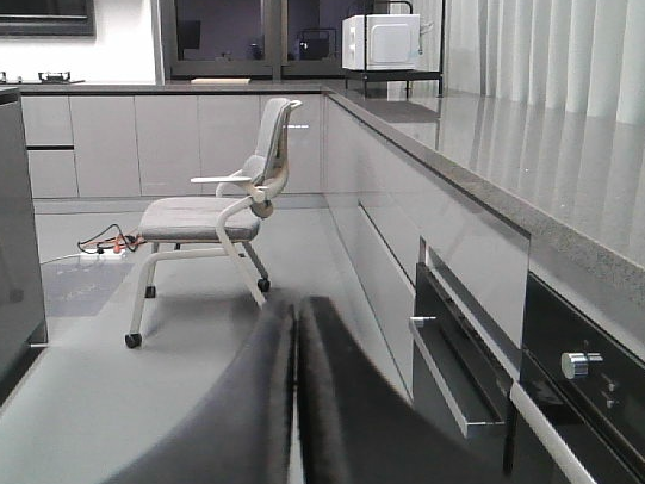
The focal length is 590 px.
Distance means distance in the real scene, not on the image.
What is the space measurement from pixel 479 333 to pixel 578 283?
364 millimetres

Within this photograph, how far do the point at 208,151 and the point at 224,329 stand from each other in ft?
5.91

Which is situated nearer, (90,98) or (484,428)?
(484,428)

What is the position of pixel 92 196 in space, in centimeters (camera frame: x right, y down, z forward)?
(-152.1, -30.3, 384.1)

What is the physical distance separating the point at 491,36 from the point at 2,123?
6.267 ft

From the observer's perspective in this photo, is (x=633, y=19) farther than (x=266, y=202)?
No

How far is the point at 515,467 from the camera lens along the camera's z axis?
3.099ft

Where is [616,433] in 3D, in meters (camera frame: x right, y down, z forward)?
(0.308, 0.199, 0.654)

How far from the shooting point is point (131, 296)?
2.57m

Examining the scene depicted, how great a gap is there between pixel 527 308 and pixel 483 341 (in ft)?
0.67

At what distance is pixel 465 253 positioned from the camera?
3.623 ft

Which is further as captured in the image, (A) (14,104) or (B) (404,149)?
(A) (14,104)

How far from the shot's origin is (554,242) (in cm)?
75.8

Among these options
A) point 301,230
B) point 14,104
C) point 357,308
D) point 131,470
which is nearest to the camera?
point 131,470

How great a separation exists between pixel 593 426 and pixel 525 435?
0.642 feet

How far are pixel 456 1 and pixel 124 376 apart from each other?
2.29m

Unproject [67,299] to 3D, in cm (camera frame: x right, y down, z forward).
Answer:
(-109.6, 24.8, 252.9)

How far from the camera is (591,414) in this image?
0.71 meters

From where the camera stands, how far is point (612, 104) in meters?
1.77

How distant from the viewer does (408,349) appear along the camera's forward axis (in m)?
1.69

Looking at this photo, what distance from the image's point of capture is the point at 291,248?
319.7 centimetres

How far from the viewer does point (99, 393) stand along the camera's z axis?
1.86 meters

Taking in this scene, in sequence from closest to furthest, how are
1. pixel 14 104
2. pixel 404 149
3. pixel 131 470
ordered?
1. pixel 131 470
2. pixel 404 149
3. pixel 14 104
